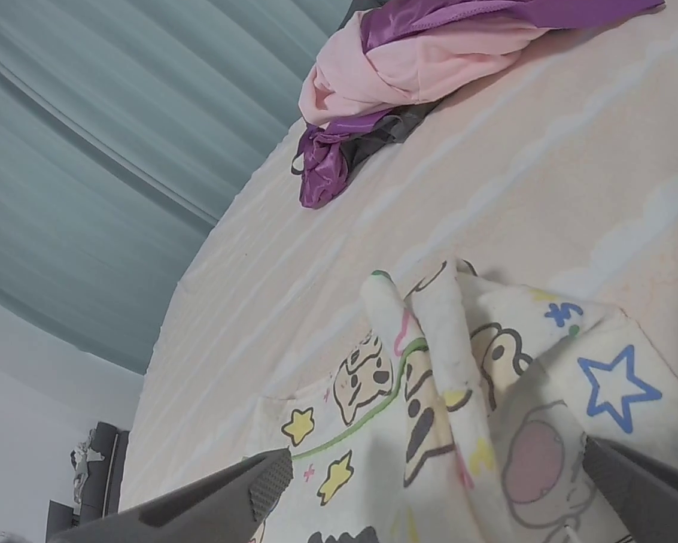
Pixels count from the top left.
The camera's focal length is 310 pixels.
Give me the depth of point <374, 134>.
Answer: Roughly 29.3 cm.
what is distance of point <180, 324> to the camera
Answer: Roughly 79.7 cm.
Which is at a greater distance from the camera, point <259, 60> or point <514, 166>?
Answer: Point <259, 60>.
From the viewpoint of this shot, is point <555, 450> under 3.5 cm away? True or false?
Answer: False.
